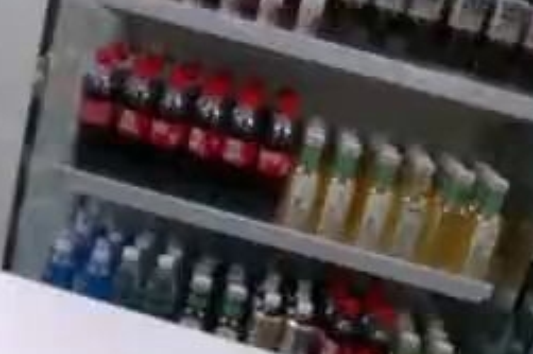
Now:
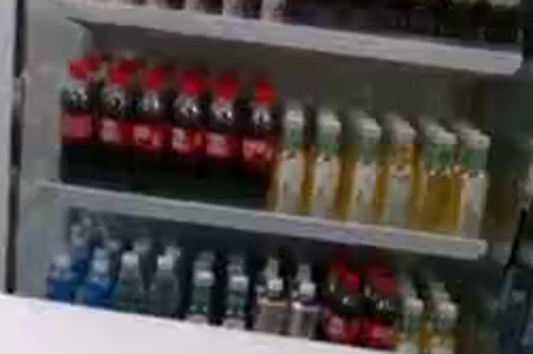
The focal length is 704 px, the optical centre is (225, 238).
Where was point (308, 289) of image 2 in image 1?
[306, 309]
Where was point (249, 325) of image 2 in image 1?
[242, 336]
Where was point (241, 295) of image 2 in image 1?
[237, 305]
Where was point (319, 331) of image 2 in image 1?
[311, 352]
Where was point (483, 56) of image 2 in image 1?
[512, 99]
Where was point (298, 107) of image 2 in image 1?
[320, 124]
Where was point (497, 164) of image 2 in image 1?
[513, 209]
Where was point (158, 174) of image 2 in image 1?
[170, 172]
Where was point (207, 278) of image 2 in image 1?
[205, 283]
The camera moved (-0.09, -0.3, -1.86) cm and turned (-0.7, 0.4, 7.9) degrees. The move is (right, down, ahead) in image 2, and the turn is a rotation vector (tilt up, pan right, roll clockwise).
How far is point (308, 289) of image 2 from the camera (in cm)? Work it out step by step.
Same point in image 1: (306, 309)
Lens distortion: small
With the camera's turn undone = (306, 309) rotated by (0.7, -0.4, -7.9) degrees = (309, 289)
Disparity in x = 309 − 308 = 1 px, too small to triangulate
Depth by eye ≈ 142.5 cm
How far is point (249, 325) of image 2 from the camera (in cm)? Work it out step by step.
Same point in image 1: (242, 336)
Lens distortion: small
With the camera's turn undone = (242, 336) rotated by (0.7, -0.4, -7.9) degrees = (250, 324)
Disparity in x = 250 − 249 = 1 px, too small to triangulate
Depth by eye ≈ 146.0 cm
